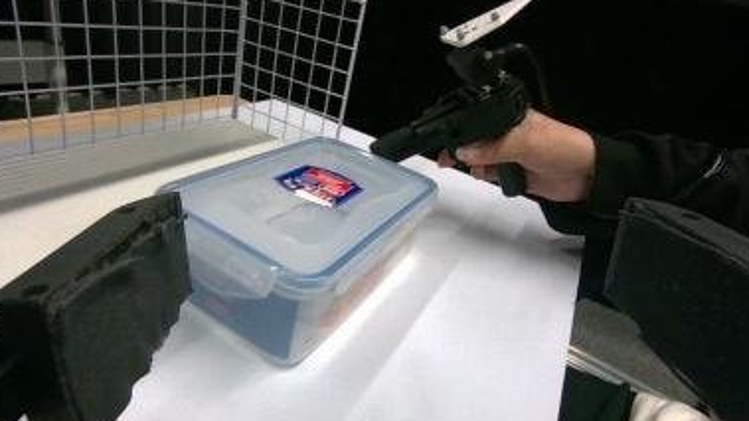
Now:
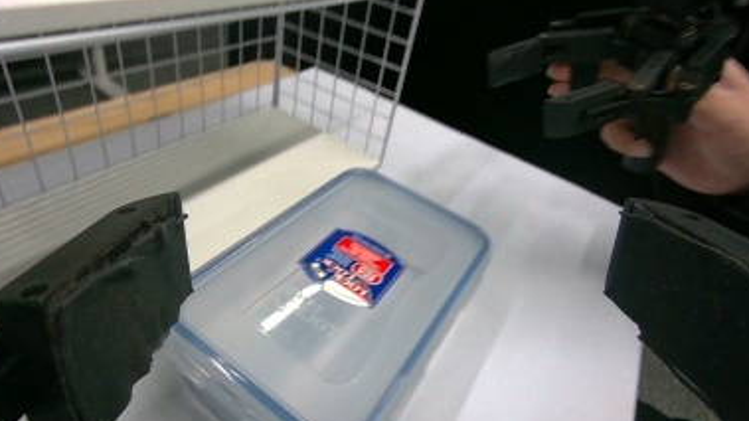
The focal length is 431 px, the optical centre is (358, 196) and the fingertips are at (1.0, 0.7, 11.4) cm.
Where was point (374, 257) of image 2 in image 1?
[337, 182]
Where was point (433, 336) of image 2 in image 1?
[389, 229]
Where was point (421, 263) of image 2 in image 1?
[378, 190]
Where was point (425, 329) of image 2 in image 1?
[383, 225]
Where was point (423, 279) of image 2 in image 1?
[380, 198]
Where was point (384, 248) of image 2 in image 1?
[346, 178]
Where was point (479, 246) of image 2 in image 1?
[426, 186]
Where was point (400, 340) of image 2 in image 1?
[360, 230]
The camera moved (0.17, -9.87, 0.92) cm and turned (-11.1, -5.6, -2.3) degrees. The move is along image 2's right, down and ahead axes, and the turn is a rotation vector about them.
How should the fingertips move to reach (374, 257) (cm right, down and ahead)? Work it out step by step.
Same point in image 1: (337, 182)
Lens distortion: small
Corrected for the turn = (337, 182) rotated by (11.1, 5.6, 2.3) degrees = (382, 97)
Disparity in y = 97 - 257 = -160 px
Pixels from centre = 97 - 196 = -99 px
Depth = (focal length × move down - pixels from centre × move ahead) / disparity = (431 × (-9.87) - (-99) × 0.92) / (-160) = (-4253.97 - (-91.08)) / (-160) = -4162.89 / (-160) = 26.0 cm
Right of the camera = (x - centre x) × depth / focal length = (374 - 358) × 26.0 / 431 = 1.0 cm
Down from the camera = (y - centre y) × depth / focal length = (257 - 196) × 26.0 / 431 = 3.7 cm
From the fingertips = (right, down, depth) - fingertips = (1.0, 3.7, 26.0) - (1.0, 0.7, 11.4) = (0.0, 3.0, 14.6) cm
Between the fingers? no
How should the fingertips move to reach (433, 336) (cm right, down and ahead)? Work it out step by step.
Same point in image 1: (389, 229)
Lens distortion: small
Corrected for the turn = (389, 229) rotated by (11.1, 5.6, 2.3) degrees = (432, 147)
Disparity in y = 147 - 336 = -189 px
Pixels from centre = 147 - 196 = -49 px
Depth = (focal length × move down - pixels from centre × move ahead) / disparity = (431 × (-9.87) - (-49) × 0.92) / (-189) = (-4253.97 - (-45.08)) / (-189) = -4208.89 / (-189) = 22.3 cm
Right of the camera = (x - centre x) × depth / focal length = (433 - 358) × 22.3 / 431 = 3.9 cm
Down from the camera = (y - centre y) × depth / focal length = (336 - 196) × 22.3 / 431 = 7.2 cm
From the fingertips = (right, down, depth) - fingertips = (3.9, 7.2, 22.3) - (1.0, 0.7, 11.4) = (2.9, 6.5, 10.9) cm
Between the fingers? no
